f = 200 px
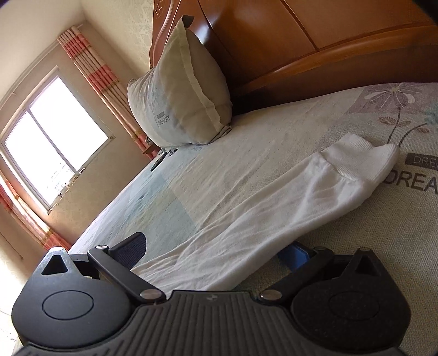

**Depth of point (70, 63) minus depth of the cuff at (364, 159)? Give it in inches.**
~63.4 inches.

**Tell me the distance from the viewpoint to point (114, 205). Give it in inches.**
~41.1 inches.

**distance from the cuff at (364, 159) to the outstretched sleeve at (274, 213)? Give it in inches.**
~3.6 inches.

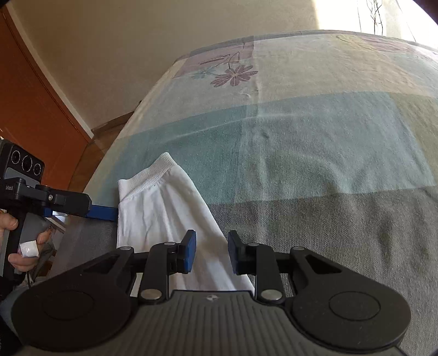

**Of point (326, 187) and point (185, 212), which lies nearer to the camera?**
Point (326, 187).

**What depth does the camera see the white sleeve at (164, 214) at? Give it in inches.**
~8.3 inches.

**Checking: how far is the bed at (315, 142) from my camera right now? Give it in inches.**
~7.9 inches.

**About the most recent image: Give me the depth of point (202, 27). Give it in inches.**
~38.2 inches.

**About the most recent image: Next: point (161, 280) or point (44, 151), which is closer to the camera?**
Point (161, 280).

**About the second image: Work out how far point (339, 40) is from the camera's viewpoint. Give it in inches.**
~14.9 inches.

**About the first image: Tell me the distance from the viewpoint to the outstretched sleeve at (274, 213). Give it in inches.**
~6.7 inches.

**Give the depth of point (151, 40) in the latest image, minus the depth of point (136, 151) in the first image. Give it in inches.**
-48.5 inches.

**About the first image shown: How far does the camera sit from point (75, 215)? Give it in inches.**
~85.4 inches.

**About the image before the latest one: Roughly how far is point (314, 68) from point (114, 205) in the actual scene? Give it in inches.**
~43.1 inches.

